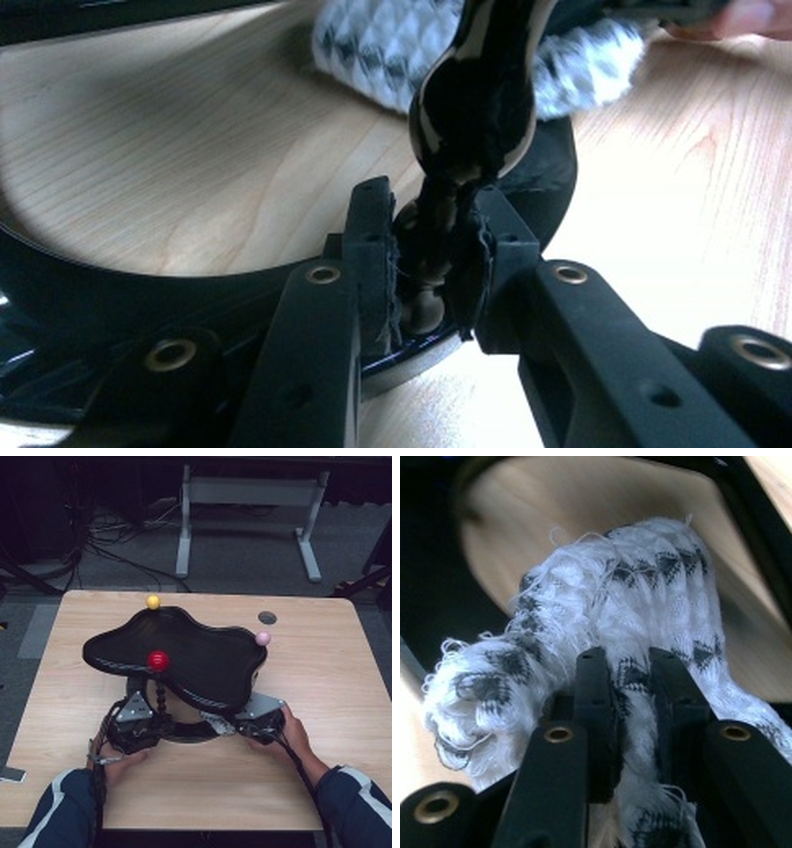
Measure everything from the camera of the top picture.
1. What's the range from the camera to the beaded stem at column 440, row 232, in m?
0.084 meters
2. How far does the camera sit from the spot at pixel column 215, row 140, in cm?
15.8 centimeters
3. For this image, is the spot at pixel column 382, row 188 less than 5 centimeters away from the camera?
no
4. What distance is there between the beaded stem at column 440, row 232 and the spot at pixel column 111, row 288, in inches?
3.3 inches
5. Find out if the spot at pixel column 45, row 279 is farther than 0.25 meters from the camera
no
